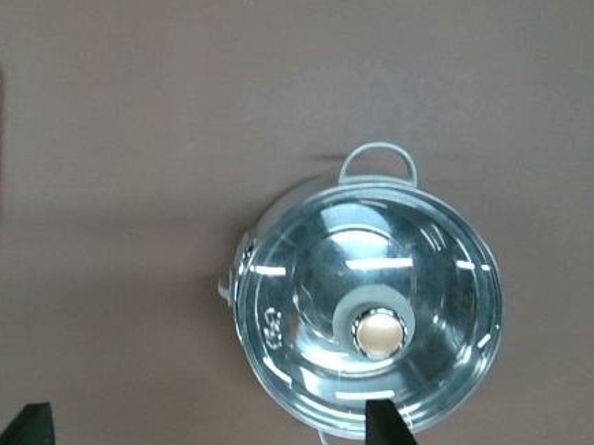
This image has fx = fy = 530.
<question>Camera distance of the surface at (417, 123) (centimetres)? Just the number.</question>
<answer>60.4</answer>
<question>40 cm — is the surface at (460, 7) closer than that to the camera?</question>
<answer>no</answer>
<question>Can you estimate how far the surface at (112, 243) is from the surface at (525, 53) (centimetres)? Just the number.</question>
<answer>51.0</answer>
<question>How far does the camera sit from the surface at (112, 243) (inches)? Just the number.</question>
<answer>23.9</answer>
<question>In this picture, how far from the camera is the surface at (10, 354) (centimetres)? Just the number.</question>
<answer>61.7</answer>
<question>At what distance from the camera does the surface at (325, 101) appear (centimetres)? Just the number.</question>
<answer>59.7</answer>
